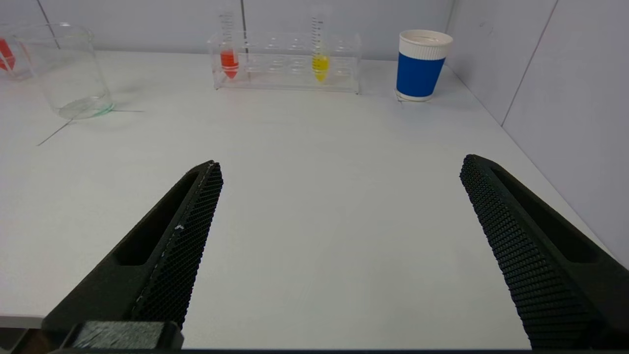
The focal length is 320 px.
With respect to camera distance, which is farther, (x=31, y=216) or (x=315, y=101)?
(x=315, y=101)

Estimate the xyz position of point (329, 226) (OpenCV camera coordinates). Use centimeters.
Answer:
(1.1, 4.1, 29.2)

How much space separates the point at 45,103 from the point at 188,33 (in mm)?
297

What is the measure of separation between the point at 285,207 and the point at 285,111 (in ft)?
0.651

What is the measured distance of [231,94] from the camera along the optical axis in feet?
1.660

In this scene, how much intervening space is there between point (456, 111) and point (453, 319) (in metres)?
0.350

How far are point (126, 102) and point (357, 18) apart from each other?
0.446 meters

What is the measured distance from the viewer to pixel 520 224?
0.086 metres

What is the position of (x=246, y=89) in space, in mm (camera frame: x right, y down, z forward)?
(-114, -150, 521)

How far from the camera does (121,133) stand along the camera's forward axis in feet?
1.325

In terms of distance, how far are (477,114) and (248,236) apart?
0.389 metres

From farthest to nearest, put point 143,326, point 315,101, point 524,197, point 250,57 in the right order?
point 250,57 → point 315,101 → point 524,197 → point 143,326

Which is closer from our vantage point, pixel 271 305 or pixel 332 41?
pixel 271 305

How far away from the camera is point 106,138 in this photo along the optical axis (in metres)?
0.395

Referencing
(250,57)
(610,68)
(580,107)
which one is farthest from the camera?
(250,57)

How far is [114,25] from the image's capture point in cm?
64.5

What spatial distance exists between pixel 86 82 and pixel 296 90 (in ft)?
0.951

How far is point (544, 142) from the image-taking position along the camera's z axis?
1.202 feet

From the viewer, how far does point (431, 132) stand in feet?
1.413

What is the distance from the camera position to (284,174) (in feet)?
1.144

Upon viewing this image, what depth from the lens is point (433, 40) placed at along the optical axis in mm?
489

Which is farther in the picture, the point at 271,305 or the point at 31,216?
the point at 31,216

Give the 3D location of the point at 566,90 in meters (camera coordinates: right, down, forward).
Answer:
(0.264, -0.096, 0.336)
